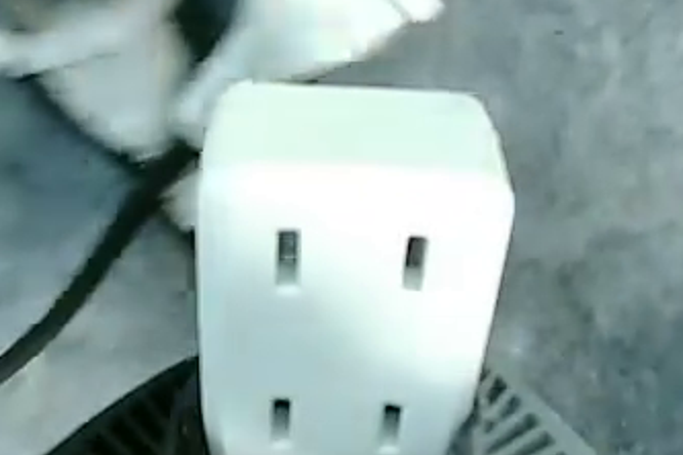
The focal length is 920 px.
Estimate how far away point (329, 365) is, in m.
0.112
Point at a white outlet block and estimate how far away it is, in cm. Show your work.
Position in the image: (355, 205)
Endpoints: (200, 294), (493, 309)
Size in pixels = √((493 - 200)² + (309 - 294)²) = 293 px
Physical size ≈ 3.4 cm
Distance = focal length × physical size / size in pixels = 920 × 3.4 / 293 = 10.7 cm
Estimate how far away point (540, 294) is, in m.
0.169
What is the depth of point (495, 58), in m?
0.153
